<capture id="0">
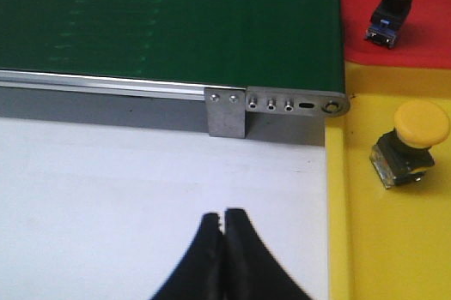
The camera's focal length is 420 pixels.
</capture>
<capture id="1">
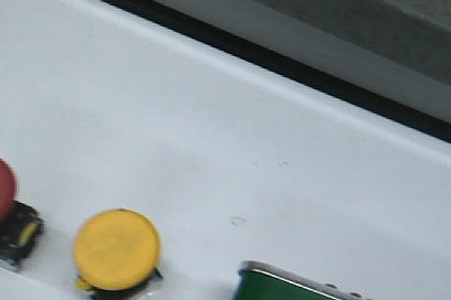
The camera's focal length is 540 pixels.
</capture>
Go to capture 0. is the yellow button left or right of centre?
Right.
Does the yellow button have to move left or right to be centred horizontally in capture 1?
Right.
